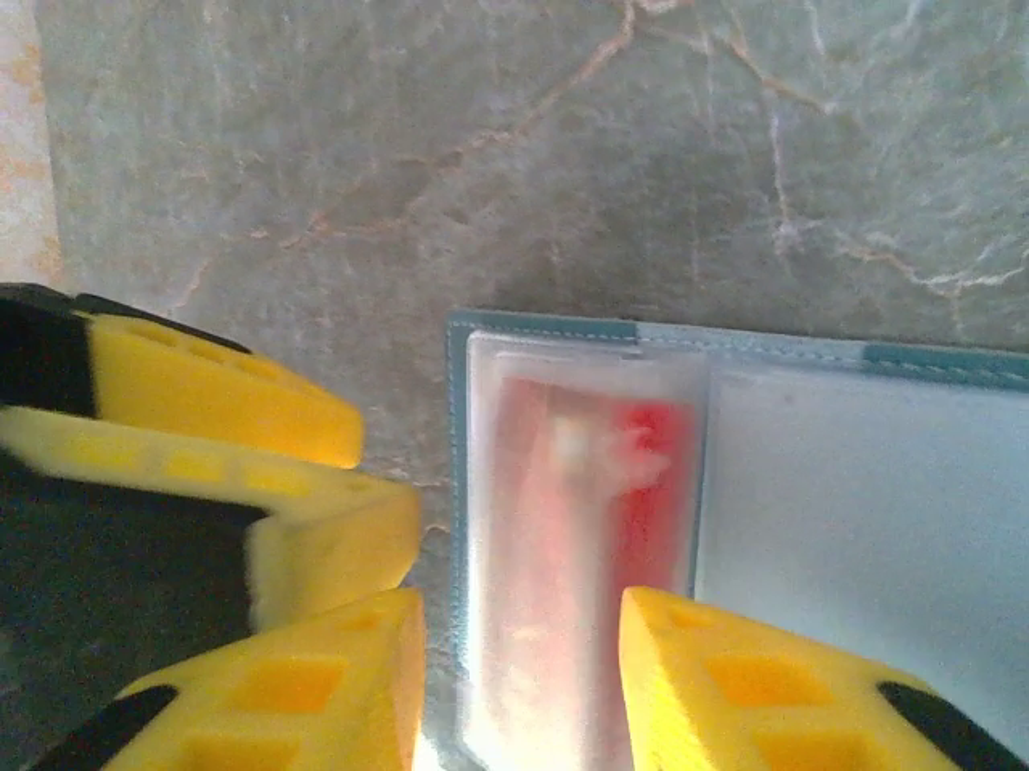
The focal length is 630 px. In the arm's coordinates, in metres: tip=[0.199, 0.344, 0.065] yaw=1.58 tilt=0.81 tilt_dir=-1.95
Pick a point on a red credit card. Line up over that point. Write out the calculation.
Red credit card: pixel (595, 469)
Where the gripper would land: (667, 535)
Gap right in the image ≈ -0.011 m
Gap up in the image ≈ 0.012 m
Image right, in the arm's axes = (cos(yaw), sin(yaw)) = (cos(1.58), sin(1.58)) = (-0.009, 1.000)
Image up, in the arm's axes = (-sin(yaw), cos(yaw)) = (-1.000, -0.009)
Move = gap right * image right + gap up * image up = -0.011 * (-0.009, 1.000) + 0.012 * (-1.000, -0.009) = (-0.012, -0.011) m
Goal = tip + move = (0.199, 0.344) + (-0.012, -0.011) = (0.187, 0.333) m
Length of the move = sqrt((-0.012)^2 + (-0.011)^2) = 0.016 m
Already lined up (within 0.02 m)? 0.016 < 0.02, so yes
